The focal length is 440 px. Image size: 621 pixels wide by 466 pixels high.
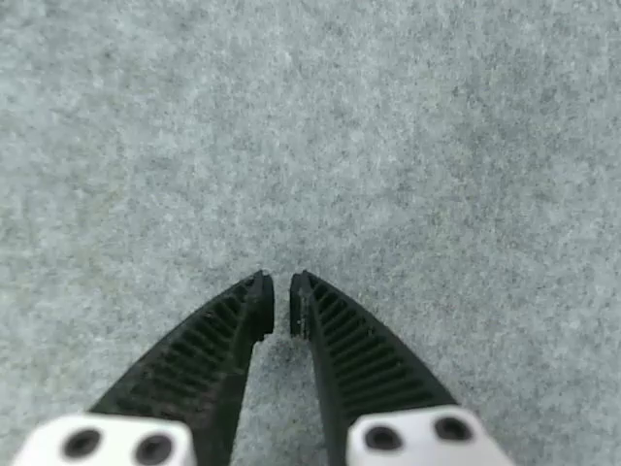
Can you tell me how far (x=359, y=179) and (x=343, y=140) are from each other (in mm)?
14

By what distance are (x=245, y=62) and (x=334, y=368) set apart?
0.098 m

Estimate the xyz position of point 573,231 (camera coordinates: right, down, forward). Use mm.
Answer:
(94, 1, 154)

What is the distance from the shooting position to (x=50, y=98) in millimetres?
131

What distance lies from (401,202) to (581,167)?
0.222 ft

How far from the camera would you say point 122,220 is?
0.435ft

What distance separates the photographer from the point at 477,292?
0.148 metres

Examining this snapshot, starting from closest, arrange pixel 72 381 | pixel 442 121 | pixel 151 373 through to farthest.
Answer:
pixel 151 373
pixel 72 381
pixel 442 121

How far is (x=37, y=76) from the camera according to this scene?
13.1 centimetres

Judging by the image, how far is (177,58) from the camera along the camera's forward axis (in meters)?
0.138

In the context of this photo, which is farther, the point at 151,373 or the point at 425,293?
the point at 425,293

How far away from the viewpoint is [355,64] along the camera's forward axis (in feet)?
0.479

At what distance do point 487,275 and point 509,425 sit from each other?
50mm

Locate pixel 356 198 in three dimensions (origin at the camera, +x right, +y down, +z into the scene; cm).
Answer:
(1.7, -1.0, 14.4)

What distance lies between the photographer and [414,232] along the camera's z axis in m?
0.146

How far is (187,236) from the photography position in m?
0.135

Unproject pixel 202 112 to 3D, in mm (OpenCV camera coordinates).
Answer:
(-32, -36, 138)

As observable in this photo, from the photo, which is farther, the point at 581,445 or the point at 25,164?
the point at 581,445

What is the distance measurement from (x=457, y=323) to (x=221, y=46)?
0.118 m

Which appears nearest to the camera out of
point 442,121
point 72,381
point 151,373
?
point 151,373

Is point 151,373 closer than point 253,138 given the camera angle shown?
Yes

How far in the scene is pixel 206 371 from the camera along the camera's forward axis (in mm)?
92

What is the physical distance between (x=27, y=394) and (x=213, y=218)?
0.073 meters
